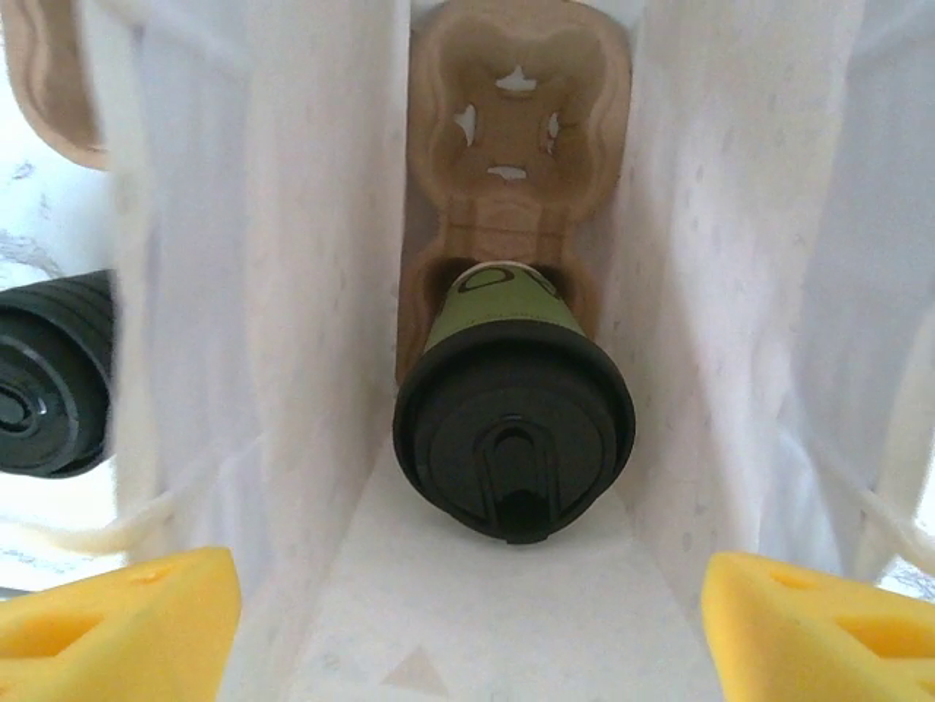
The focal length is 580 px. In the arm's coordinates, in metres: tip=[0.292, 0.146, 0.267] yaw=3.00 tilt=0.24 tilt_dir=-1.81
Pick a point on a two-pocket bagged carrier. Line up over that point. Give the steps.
Two-pocket bagged carrier: at (514, 132)
Where the gripper would land: (465, 402)
Offset right in the picture ≈ 0.029 m
Offset up in the picture ≈ 0.113 m
Picture right, in the arm's axes = (cos(yaw), sin(yaw)) = (cos(3.00), sin(3.00)) = (-0.990, 0.141)
Picture up, in the arm's axes = (-sin(yaw), cos(yaw)) = (-0.141, -0.990)
Move = offset right × picture right + offset up × picture up = 0.029 × (-0.990, 0.141) + 0.113 × (-0.141, -0.990) = (-0.045, -0.108) m
Target = tip + move = (0.292, 0.146) + (-0.045, -0.108) = (0.247, 0.038) m
Length of the move = √((-0.045)² + (-0.108)²) = 0.117 m
Lined up before moving (within 0.02 m)? 0.117 ≥ 0.02, so no
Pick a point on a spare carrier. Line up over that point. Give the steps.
Spare carrier: at (41, 66)
Where the gripper would land: (465, 402)
Offset right in the picture ≈ -0.178 m
Offset up in the picture ≈ 0.127 m
Picture right, in the arm's axes = (cos(yaw), sin(yaw)) = (cos(3.00), sin(3.00)) = (-0.990, 0.141)
Picture up, in the arm's axes = (-sin(yaw), cos(yaw)) = (-0.141, -0.990)
Move = offset right × picture right + offset up × picture up = -0.178 × (-0.990, 0.141) + 0.127 × (-0.141, -0.990) = (0.158, -0.151) m
Target = tip + move = (0.292, 0.146) + (0.158, -0.151) = (0.450, -0.005) m
Length of the move = √(0.158² + (-0.151)²) = 0.219 m
Lined up before moving (within 0.02 m)? 0.219 ≥ 0.02, so no
